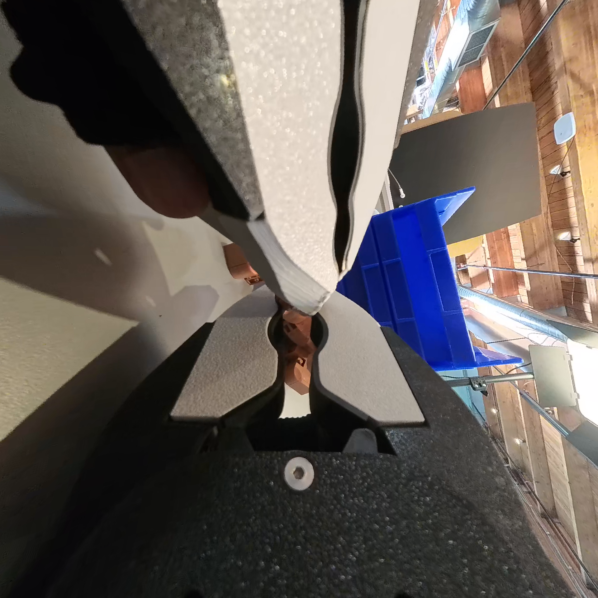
Query: Tell me the distance between point (178, 368) and point (24, 148). Answer in m. Tell me briefly.
Result: Approximately 0.084 m.
Query: In this picture, how far from the camera is point (570, 212) in m? Tell me briefly.
Result: Close to 3.320 m.
Query: Give me the depth of point (492, 60). Answer in m. Tell me briefly.
Result: Roughly 3.596 m from the viewpoint.
Query: Out of point (178, 368) and point (409, 163), which is closer in? Tell me briefly.
Result: Point (178, 368), I think.
